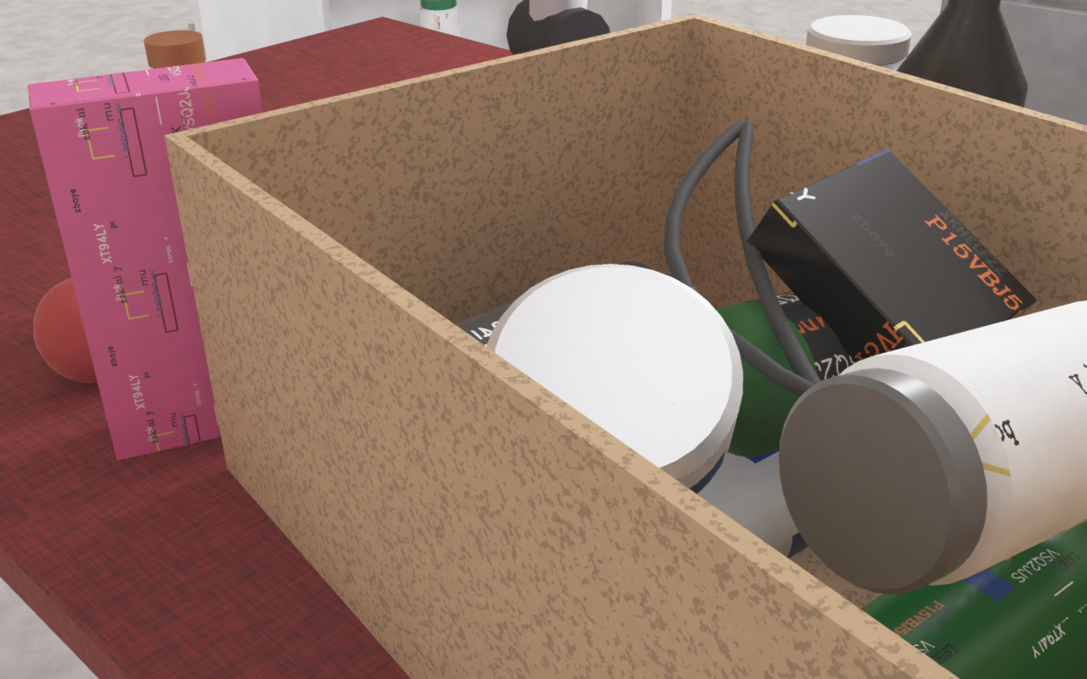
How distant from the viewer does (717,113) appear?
62.3cm

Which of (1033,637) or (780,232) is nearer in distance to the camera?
(1033,637)

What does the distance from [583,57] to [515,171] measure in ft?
0.22

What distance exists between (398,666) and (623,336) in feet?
0.55

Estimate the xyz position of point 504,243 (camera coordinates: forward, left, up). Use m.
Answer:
(0.594, 0.021, 0.050)

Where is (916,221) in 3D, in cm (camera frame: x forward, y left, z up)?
(45.0, -14.8, 4.7)

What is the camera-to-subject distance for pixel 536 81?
56.4 cm

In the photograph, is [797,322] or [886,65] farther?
[886,65]

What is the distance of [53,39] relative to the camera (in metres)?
3.62

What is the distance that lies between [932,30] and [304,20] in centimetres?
145.9

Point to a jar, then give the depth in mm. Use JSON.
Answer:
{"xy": [943, 453], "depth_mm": 289}

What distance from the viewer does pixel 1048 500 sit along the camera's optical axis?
1.013 feet

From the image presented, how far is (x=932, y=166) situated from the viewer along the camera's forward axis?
0.52m

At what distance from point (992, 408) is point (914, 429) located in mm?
24

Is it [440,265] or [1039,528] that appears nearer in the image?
[1039,528]

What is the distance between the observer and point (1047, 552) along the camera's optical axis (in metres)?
0.39

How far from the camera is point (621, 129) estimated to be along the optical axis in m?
0.61

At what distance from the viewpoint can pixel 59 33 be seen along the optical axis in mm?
3678
